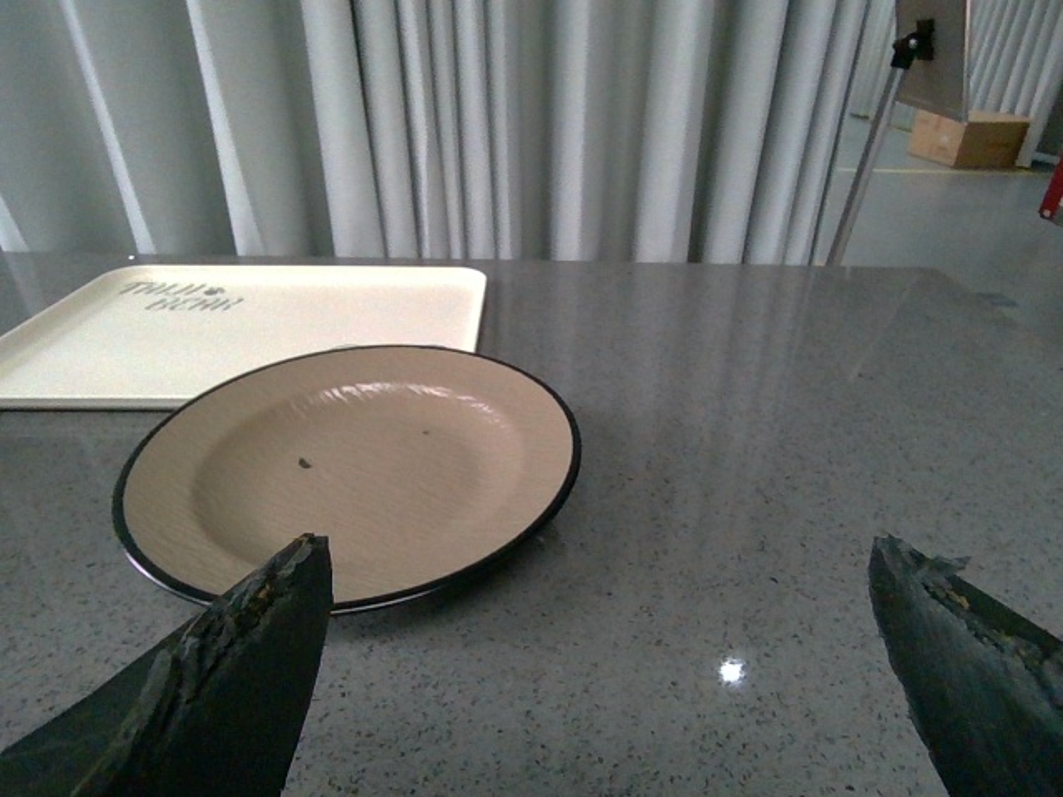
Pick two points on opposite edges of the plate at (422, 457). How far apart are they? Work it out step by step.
Physical size ~ 21.0 cm
Opposite edges: (116, 518), (578, 441)
Apparent size = sqrt((578 - 116)**2 + (518 - 441)**2) = 468 px
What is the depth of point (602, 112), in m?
0.678
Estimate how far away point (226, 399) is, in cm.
37.4
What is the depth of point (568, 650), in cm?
28.3
